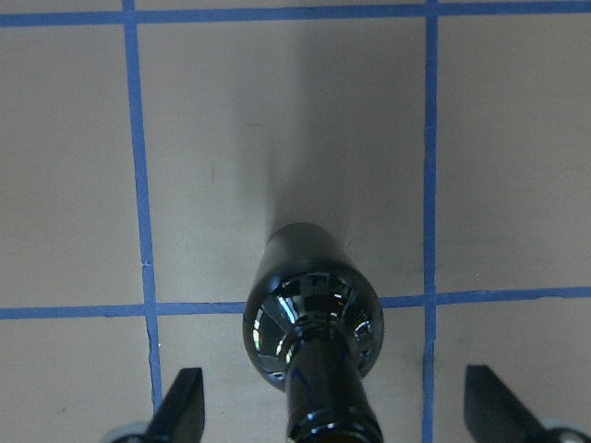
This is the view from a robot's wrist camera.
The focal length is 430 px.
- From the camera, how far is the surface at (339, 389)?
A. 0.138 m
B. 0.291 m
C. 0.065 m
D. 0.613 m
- A.
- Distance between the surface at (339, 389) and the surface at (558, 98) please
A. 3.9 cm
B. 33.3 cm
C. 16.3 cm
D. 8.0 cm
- B.
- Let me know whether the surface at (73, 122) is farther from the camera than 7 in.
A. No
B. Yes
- B.
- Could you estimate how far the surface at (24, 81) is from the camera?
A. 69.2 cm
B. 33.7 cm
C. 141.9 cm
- B.
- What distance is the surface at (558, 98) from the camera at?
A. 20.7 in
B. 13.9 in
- B.
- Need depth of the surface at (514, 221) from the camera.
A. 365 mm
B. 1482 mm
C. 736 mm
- A.
